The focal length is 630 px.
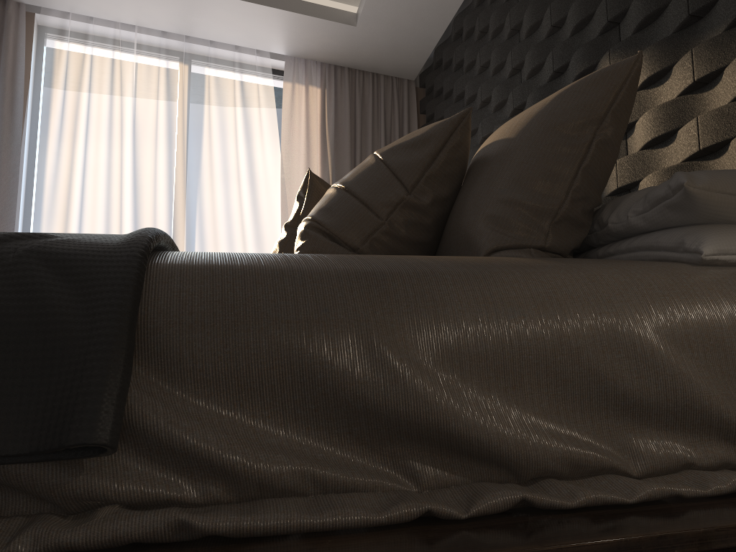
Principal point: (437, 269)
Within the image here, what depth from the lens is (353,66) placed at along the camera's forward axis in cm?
446

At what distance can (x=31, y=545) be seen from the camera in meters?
0.58

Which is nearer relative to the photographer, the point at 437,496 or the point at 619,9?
the point at 437,496

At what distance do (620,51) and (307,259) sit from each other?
1.66 meters

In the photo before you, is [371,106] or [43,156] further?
[371,106]

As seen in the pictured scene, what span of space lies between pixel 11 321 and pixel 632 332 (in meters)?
0.73

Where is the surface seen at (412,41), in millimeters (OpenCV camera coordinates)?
(-159, -1488, 4120)

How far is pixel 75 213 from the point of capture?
3.66 m

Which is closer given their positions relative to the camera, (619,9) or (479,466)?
(479,466)

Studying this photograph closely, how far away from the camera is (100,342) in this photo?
0.64 meters

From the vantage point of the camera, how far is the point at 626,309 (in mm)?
876

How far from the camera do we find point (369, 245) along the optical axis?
1.46 meters

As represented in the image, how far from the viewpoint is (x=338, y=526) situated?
65cm

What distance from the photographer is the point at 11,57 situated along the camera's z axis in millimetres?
3536

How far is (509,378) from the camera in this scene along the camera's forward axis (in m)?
0.80

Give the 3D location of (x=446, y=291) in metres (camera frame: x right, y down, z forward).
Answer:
(0.01, 0.03, 0.83)

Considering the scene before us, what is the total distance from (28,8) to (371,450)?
4.14m

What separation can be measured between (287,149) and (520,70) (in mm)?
1837

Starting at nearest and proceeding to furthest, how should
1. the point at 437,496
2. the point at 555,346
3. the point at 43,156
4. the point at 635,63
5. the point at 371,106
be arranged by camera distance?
the point at 437,496, the point at 555,346, the point at 635,63, the point at 43,156, the point at 371,106

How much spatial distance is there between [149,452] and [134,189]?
3545mm

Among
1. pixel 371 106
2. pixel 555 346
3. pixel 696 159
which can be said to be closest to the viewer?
pixel 555 346

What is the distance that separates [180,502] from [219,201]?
360 cm

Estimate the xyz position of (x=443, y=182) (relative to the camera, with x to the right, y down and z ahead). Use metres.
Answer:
(0.01, -0.20, 1.49)
